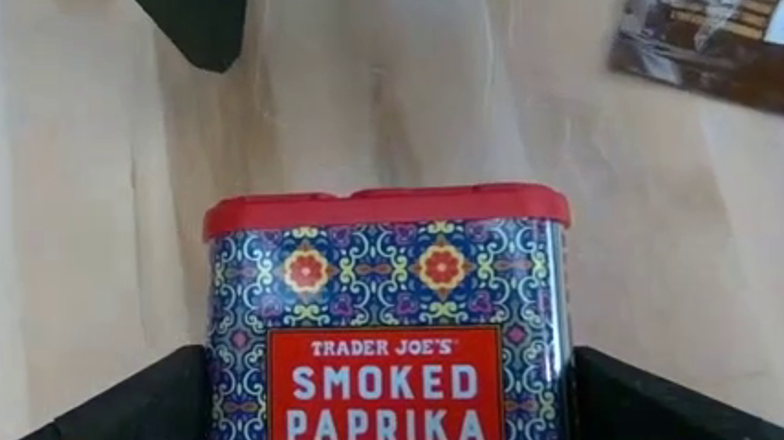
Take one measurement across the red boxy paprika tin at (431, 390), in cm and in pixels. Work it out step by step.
Real size ≈ 5.4 cm
Endpoints: (215, 390), (563, 390)
Size in the image = 563 − 215 = 348 px
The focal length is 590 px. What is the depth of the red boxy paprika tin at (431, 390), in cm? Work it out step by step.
Depth = focal length × real size / size in the image = 590 × 5.4 / 348 = 9.2 cm
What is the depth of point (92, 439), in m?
0.069
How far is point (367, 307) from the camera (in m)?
0.094
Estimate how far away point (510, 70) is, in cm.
14.1
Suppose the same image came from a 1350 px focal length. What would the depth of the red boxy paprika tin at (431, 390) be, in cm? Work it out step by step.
Depth = focal length × real size / size in the image = 1350 × 5.4 / 348 = 20.9 cm
